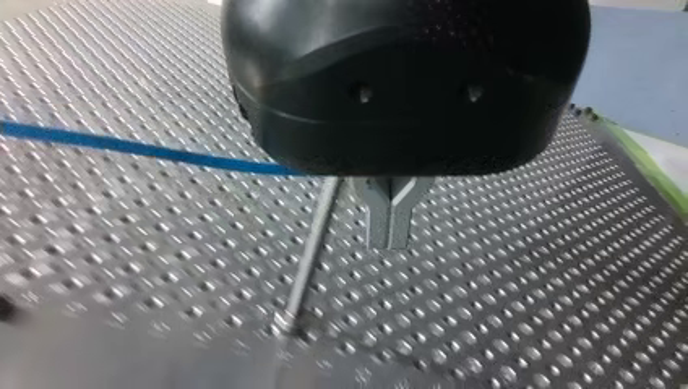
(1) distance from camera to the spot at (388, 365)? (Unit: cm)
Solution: Approx. 25.2 cm
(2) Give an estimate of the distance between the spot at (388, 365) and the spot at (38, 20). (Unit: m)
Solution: Approx. 0.526 m
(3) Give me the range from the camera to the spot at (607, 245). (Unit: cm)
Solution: Approx. 42.9 cm
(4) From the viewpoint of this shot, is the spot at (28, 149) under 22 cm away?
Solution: No
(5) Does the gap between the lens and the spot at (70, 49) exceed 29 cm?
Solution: Yes
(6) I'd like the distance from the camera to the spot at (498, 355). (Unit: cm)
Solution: Approx. 27.9 cm
